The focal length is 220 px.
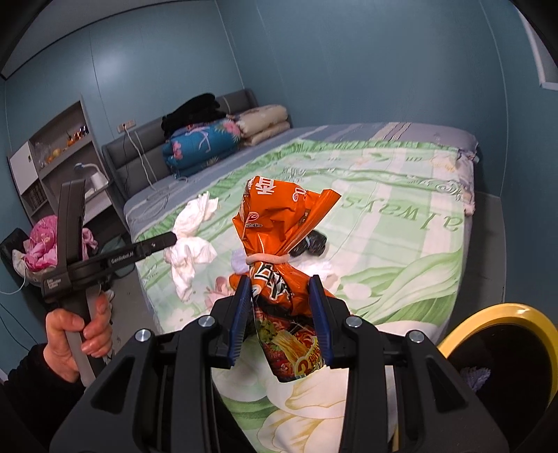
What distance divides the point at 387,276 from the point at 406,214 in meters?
0.207

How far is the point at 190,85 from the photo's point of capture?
1905 millimetres

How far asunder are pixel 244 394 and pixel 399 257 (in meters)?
0.368

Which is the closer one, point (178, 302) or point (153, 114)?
point (178, 302)

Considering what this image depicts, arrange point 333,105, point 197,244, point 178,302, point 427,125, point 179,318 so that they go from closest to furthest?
point 197,244
point 179,318
point 178,302
point 427,125
point 333,105

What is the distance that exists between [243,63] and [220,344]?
2.932 m

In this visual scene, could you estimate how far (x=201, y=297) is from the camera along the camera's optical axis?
440 mm

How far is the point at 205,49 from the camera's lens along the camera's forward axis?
5.996ft

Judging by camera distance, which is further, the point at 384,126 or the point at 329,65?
the point at 329,65

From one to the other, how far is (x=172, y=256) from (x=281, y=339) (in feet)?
0.624

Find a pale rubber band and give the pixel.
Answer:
[267,259]

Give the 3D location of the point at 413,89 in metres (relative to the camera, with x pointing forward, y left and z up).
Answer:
(1.109, -0.977, 1.011)

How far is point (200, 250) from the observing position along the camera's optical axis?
0.800ft

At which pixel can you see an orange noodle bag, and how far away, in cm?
[279,227], 12.4 cm

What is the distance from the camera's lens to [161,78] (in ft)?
5.397

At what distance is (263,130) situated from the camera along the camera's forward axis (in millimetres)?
1927

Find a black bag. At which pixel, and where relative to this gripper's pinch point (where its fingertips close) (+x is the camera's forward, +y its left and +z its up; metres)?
[312, 244], offset (0.320, -0.067, -0.002)

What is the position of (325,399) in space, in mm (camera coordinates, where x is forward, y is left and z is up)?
(209, -60, -229)

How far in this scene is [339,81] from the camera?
4.948ft

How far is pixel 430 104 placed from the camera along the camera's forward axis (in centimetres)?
108.1
